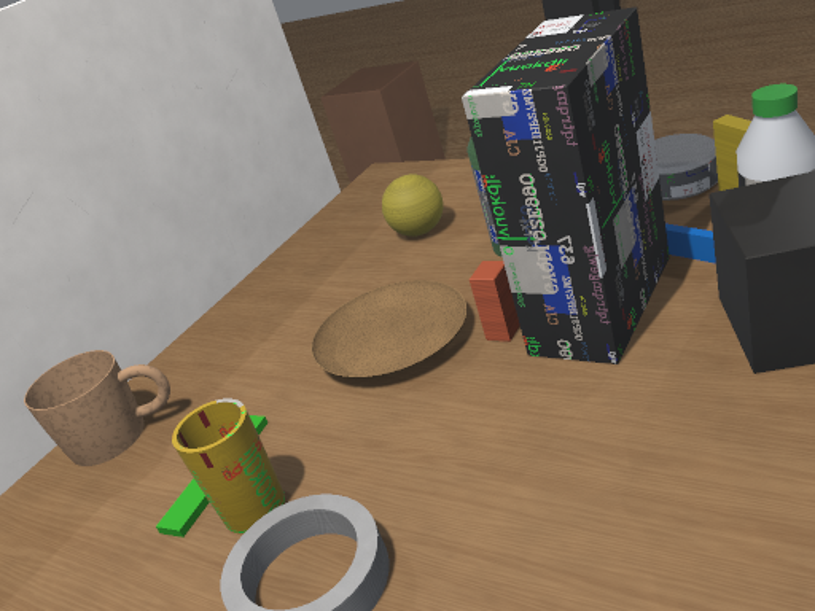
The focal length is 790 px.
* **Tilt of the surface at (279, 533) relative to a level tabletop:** 89 deg
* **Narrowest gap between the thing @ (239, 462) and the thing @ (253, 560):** 1.7 centimeters
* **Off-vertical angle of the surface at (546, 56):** 90 deg
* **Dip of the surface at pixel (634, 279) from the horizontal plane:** 90 deg
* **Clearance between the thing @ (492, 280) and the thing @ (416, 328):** 1.7 centimeters
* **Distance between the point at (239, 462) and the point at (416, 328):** 23.1 centimeters
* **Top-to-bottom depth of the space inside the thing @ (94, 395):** 6.5 centimeters
